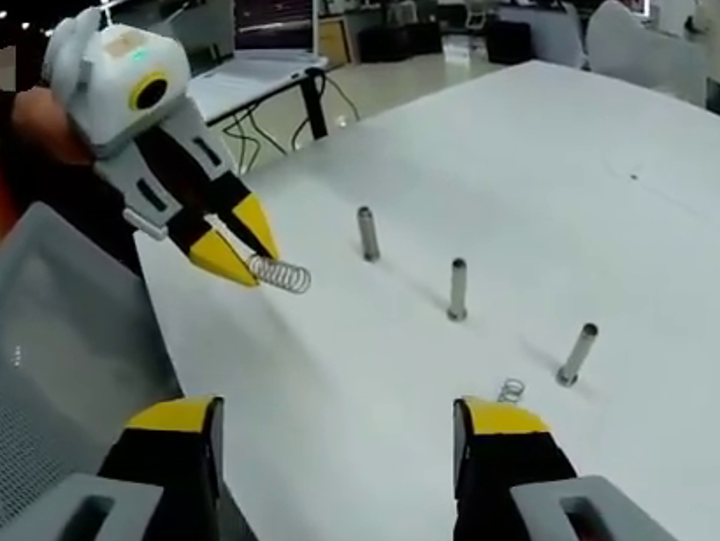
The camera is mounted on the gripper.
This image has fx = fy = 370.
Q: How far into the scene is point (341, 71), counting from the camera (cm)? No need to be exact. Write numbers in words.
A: four hundred forty centimetres
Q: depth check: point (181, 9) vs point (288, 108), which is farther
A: point (181, 9)
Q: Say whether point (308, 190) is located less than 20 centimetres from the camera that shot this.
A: no
